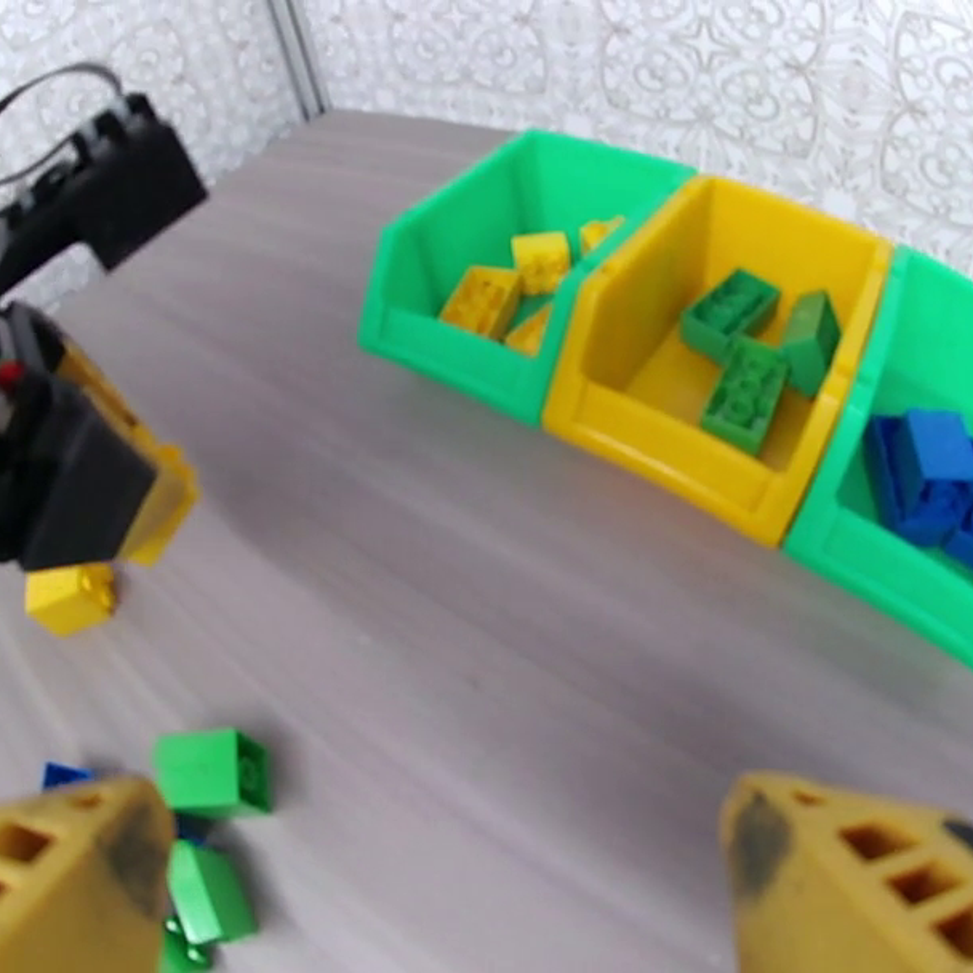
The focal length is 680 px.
Is the right half of the image free of the small green brick at (x=812, y=332)? -> No.
Which is horizontally closer to the left edge of the image, the small green brick at (x=812, y=332) or the yellow lego at (x=541, y=255)? -> The yellow lego.
